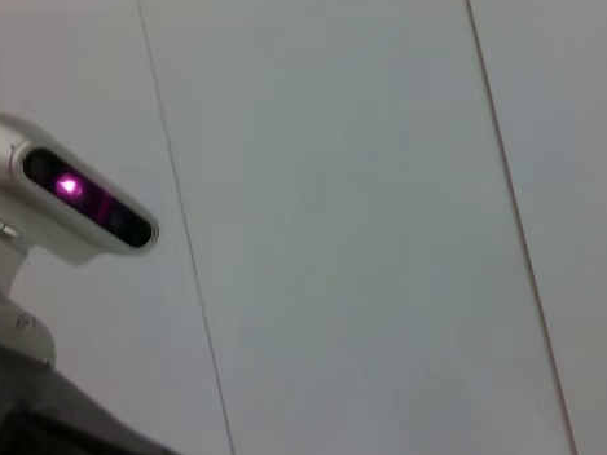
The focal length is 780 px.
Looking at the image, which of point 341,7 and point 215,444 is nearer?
point 341,7

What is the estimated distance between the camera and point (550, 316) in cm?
48.4

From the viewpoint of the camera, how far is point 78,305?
3.210ft

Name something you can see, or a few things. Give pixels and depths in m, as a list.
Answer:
- pale panelled wall (430, 193): 0.546 m

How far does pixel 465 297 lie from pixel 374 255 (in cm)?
8.7

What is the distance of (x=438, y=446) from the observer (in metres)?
0.561

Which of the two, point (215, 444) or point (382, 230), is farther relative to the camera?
point (215, 444)

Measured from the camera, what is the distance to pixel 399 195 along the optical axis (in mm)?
567

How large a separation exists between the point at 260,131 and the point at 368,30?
0.483 ft

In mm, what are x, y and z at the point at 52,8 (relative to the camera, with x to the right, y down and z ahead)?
(-296, -259, 955)

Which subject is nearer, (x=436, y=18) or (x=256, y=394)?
(x=436, y=18)

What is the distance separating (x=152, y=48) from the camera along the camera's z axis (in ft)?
2.628

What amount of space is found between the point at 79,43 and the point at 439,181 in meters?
0.539

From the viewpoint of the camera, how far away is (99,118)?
0.896 meters

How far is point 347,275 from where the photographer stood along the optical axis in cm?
61.4

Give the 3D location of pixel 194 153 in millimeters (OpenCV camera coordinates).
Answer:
(-104, -71, 760)

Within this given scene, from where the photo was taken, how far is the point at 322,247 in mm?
633

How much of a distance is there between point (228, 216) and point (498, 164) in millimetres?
299
